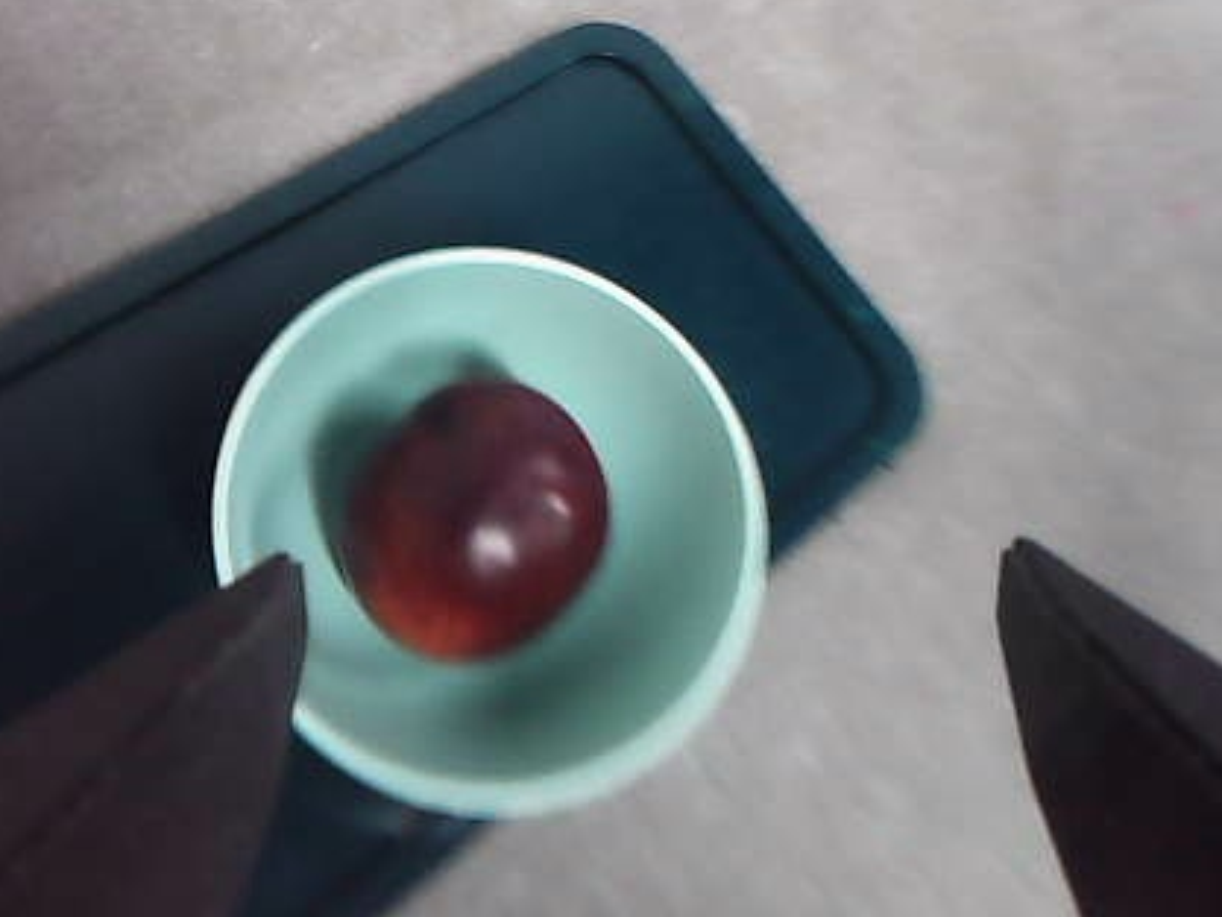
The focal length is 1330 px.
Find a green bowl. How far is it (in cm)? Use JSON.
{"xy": [693, 616], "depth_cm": 31.4}
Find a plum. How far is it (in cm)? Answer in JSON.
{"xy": [476, 520], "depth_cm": 29.7}
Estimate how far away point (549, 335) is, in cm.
34.0
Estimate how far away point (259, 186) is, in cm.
37.0
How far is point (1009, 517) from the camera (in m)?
0.40
